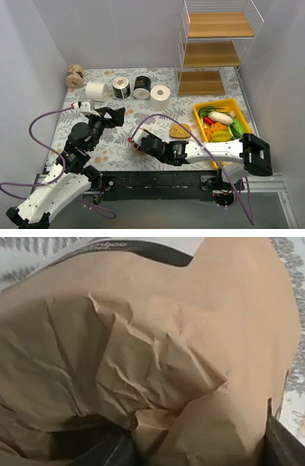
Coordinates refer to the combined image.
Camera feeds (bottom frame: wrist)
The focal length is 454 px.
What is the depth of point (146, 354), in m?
0.107
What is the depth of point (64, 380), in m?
0.118
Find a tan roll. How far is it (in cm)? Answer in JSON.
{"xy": [125, 341], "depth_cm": 10.7}
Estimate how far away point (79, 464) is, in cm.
10.0
